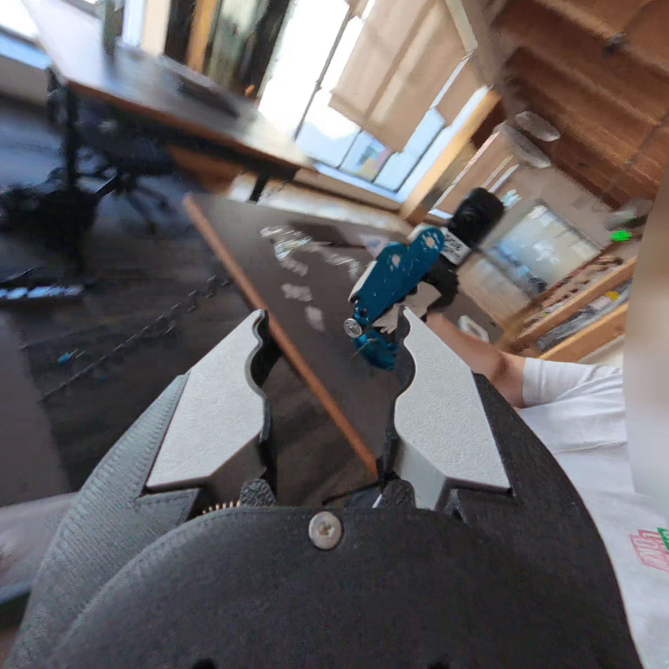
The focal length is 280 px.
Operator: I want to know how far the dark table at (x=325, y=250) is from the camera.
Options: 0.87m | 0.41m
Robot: 0.87m
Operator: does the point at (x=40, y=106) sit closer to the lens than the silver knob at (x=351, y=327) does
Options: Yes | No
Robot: No
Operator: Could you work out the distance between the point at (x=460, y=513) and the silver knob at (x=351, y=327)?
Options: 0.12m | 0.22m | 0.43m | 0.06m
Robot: 0.22m
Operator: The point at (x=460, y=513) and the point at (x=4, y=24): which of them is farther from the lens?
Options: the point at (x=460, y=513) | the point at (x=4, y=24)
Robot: the point at (x=4, y=24)
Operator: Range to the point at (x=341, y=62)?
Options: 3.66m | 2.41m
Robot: 3.66m
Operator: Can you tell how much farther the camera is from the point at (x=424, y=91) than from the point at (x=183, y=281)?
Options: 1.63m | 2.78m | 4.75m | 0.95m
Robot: 2.78m
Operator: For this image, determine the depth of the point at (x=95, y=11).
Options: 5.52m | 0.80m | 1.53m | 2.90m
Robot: 1.53m
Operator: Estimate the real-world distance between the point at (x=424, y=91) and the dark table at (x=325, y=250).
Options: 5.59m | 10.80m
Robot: 5.59m
